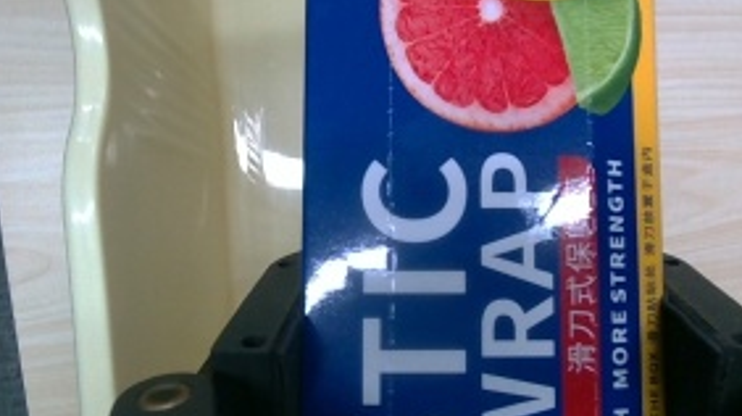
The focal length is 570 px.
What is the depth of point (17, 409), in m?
0.970
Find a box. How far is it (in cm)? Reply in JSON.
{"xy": [482, 396], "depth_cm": 8.0}
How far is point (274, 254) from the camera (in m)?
0.322
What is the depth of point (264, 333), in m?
0.075
